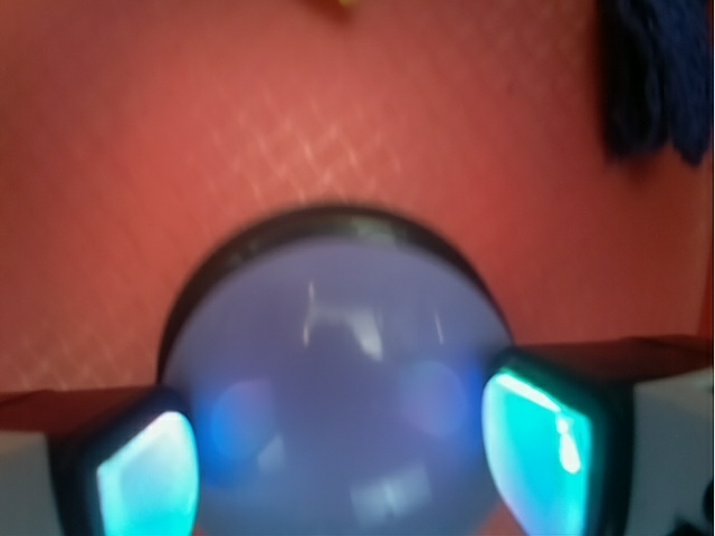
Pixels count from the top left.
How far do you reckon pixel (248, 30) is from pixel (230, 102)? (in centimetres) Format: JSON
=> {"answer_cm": 2}
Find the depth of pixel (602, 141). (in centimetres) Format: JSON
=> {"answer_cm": 10}
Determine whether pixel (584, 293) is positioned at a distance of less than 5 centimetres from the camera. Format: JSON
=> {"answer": false}
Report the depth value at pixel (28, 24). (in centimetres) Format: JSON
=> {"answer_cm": 8}
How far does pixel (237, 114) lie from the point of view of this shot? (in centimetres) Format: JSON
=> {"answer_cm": 9}
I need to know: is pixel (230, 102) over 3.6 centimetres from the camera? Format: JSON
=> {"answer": true}
